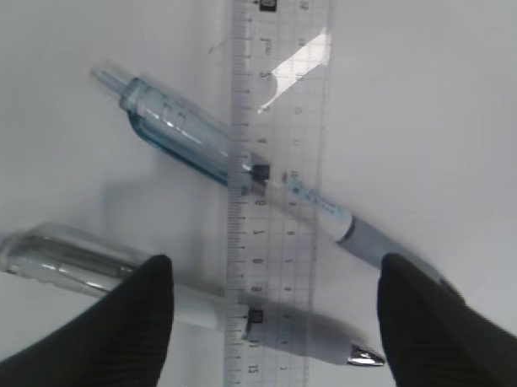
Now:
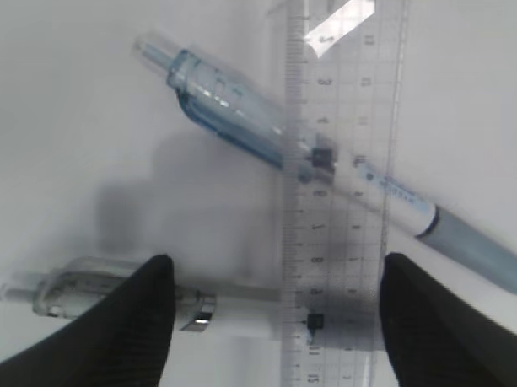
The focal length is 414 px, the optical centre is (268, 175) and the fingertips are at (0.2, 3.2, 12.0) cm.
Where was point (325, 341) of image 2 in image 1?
[263, 335]
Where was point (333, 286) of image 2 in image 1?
[271, 284]
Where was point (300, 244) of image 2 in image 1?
[243, 246]
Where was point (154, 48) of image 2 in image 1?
[109, 75]
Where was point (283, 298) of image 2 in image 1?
[227, 295]
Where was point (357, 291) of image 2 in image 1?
[292, 289]
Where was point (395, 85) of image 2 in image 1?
[323, 114]
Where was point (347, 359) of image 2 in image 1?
[284, 351]
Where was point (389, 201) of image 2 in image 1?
[317, 211]
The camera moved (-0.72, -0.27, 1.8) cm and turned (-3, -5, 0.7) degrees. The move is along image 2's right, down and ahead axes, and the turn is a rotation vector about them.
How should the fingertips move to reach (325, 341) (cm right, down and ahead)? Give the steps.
In image 1: (263, 335)
Lens distortion: small
Corrected for the turn = (263, 335) rotated by (3, 5, -0.7) degrees = (301, 311)
Shift in y = 311 - 341 = -30 px
Pixels from centre = 311 - 175 = 136 px
Depth = (focal length * move down - pixels from centre * move ahead) / shift = (414 * (-0.27) - 136 * 1.8) / (-30) = (-111.78 - 244.8) / (-30) = -356.58 / (-30) = 11.9 cm
Right of the camera = (x - centre x) * depth / focal length = (325 - 268) * 11.9 / 414 = 1.6 cm
Down from the camera = (y - centre y) * depth / focal length = (341 - 175) * 11.9 / 414 = 4.8 cm
From the fingertips = (right, down, depth) - fingertips = (1.6, 4.8, 11.9) - (0.2, 3.2, 12.0) = (1.4, 1.6, -0.1) cm
If I closed now, would that point be between the fingertips? maybe
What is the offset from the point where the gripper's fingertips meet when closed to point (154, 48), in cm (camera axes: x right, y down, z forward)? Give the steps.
In image 1: (109, 75)
Lens distortion: small
Corrected for the turn = (109, 75) rotated by (3, 5, -0.7) degrees = (146, 57)
Shift in y = 57 - 48 = 9 px, too small to triangulate
Depth by eye ~ 11.2 cm
Right of the camera = (x - centre x) * depth / focal length = (154 - 268) * 11.2 / 414 = -3.1 cm
Down from the camera = (y - centre y) * depth / focal length = (48 - 175) * 11.2 / 414 = -3.4 cm
From the fingertips = (right, down, depth) - fingertips = (-3.1, -3.4, 11.2) - (0.2, 3.2, 12.0) = (-3.3, -6.6, -0.8) cm
If I closed now, would that point be between the fingertips? no
